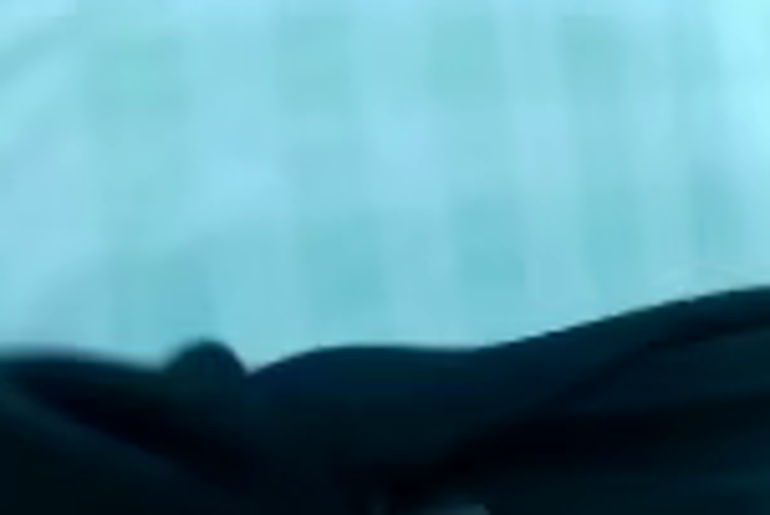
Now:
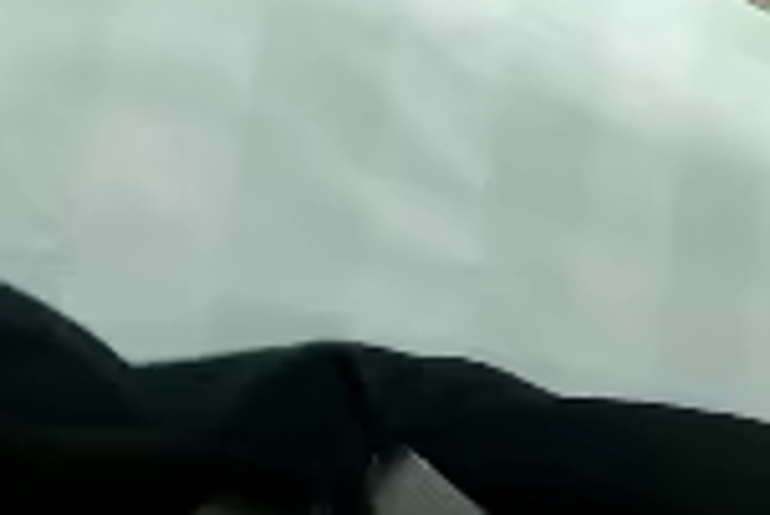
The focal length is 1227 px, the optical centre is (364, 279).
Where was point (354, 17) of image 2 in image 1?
out of view
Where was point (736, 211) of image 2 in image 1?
out of view
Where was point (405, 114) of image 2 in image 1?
out of view
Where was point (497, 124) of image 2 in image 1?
out of view
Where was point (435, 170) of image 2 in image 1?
out of view
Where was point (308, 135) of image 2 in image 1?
out of view
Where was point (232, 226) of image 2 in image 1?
out of view
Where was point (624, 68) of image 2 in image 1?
out of view
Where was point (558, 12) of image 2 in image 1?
out of view
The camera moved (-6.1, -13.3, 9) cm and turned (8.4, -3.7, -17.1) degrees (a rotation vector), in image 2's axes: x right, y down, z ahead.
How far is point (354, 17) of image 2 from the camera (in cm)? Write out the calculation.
In image 1: out of view, so can't triangulate
Estimated depth ≈ 32.6 cm
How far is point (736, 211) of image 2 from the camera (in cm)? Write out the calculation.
In image 1: out of view, so can't triangulate
Estimated depth ≈ 40.9 cm
